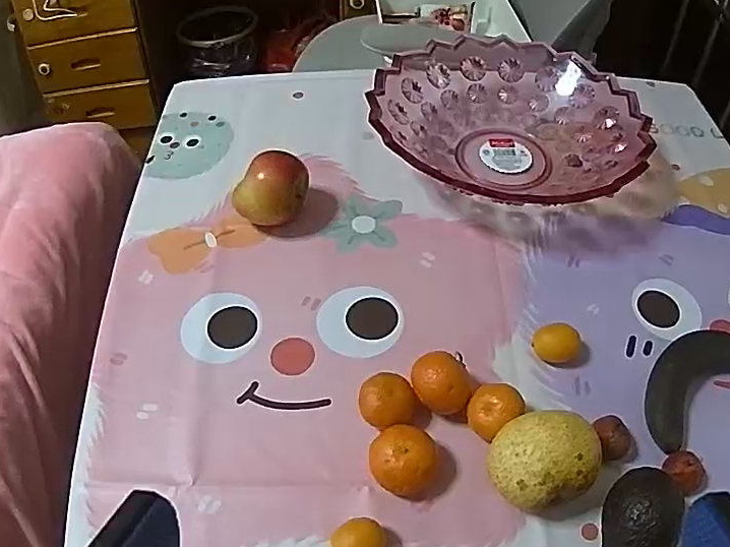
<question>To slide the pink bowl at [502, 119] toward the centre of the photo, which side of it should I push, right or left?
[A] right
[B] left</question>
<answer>[A] right</answer>
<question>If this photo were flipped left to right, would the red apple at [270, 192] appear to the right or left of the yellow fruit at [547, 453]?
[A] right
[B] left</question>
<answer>[A] right</answer>
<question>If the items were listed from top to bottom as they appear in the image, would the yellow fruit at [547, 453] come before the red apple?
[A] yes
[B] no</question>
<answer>[B] no</answer>
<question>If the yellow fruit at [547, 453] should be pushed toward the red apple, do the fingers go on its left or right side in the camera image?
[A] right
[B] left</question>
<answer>[A] right</answer>
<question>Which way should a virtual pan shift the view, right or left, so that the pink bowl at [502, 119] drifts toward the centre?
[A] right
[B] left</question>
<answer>[A] right</answer>
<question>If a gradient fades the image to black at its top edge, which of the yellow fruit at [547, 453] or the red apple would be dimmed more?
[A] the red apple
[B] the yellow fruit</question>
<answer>[A] the red apple</answer>
